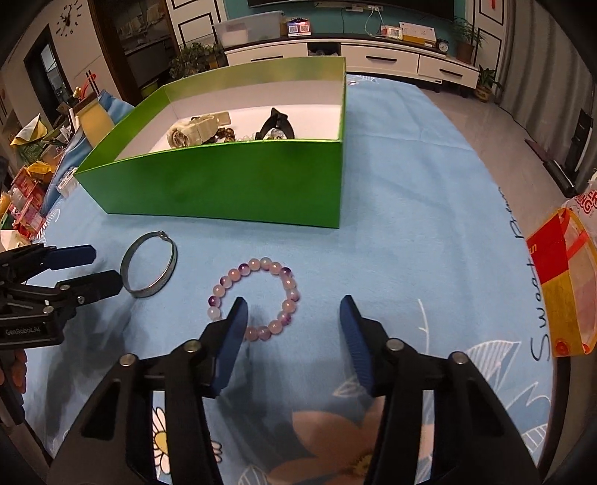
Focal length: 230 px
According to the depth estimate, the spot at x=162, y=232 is 7.0 inches from the camera.
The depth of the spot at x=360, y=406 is 3.9 inches.
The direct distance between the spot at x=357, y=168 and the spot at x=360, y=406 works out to 7.4 inches.
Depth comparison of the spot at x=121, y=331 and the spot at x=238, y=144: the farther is the spot at x=121, y=331.
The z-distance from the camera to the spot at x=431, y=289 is 5.1 inches.
